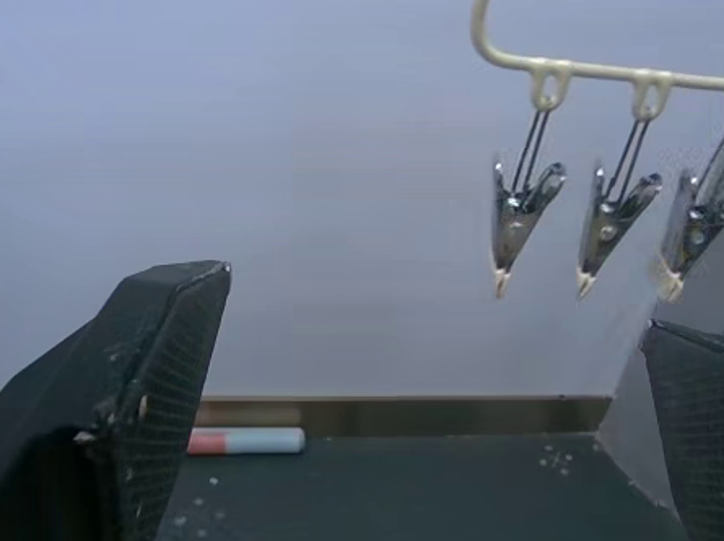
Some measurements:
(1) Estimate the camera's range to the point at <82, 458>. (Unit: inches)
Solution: Approximately 2.5 inches
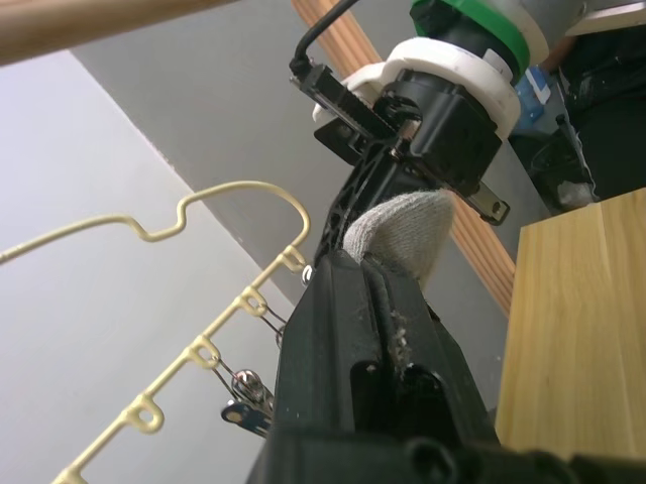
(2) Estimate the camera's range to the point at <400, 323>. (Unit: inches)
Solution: Approximately 2.7 inches
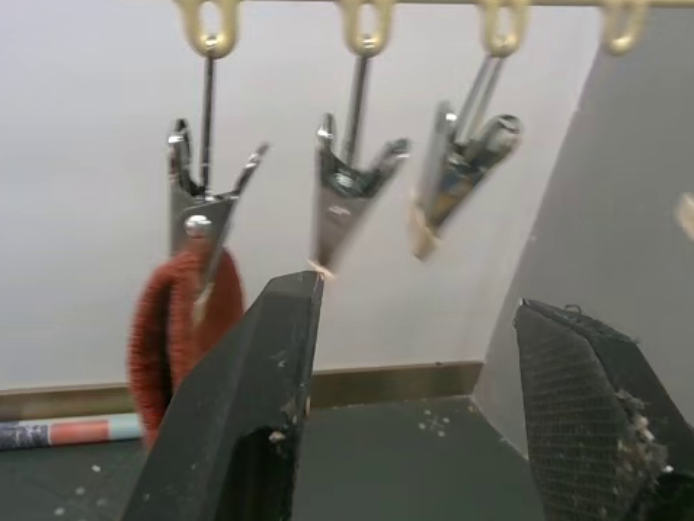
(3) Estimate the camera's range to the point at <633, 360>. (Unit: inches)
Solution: Approximately 3.0 inches
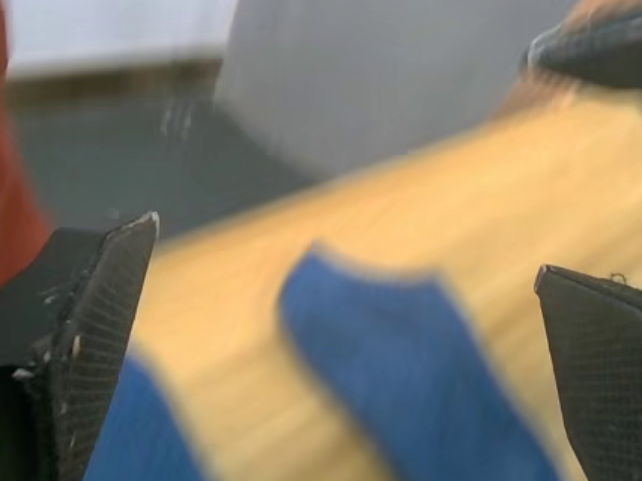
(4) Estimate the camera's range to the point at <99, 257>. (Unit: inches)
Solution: Approximately 3.0 inches
